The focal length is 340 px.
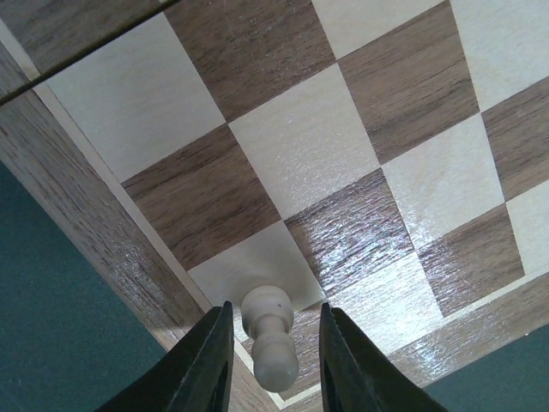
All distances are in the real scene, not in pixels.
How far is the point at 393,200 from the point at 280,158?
1.37 inches

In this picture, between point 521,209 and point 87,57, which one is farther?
point 521,209

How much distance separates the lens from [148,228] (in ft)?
0.29

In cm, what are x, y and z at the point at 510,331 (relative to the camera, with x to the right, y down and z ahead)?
(8.4, 4.4, 11.9)

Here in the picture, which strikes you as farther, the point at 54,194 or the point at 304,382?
the point at 304,382

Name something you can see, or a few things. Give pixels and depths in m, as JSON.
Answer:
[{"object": "pale pawn", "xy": [268, 342], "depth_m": 0.081}]

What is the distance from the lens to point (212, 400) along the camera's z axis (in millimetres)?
77

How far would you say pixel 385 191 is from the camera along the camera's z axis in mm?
94

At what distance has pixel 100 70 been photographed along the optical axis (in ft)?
0.25

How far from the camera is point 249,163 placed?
8.7 centimetres

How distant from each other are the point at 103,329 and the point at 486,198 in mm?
139

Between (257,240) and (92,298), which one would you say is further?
(92,298)

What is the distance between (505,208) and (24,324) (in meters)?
0.17

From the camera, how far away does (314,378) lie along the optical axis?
0.11 meters

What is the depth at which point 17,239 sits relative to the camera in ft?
0.36

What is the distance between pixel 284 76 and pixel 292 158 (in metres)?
0.02

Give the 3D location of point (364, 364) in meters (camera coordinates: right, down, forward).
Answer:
(0.016, 0.028, 0.061)

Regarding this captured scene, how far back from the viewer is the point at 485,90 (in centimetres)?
8.8
